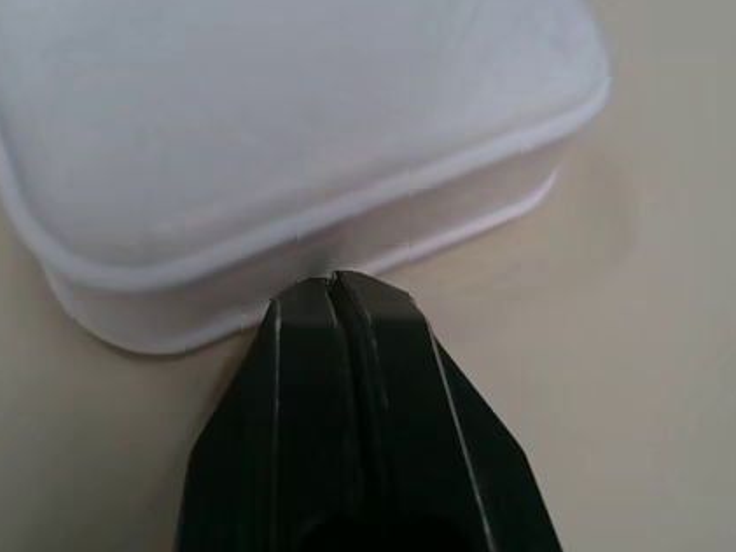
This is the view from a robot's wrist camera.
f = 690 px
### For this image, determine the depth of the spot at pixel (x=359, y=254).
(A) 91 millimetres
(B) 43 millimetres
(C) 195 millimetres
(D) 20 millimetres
A

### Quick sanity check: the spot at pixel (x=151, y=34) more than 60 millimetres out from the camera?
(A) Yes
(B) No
A

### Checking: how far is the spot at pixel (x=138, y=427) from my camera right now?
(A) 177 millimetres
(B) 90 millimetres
B

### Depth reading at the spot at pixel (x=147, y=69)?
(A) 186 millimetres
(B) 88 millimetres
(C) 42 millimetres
B

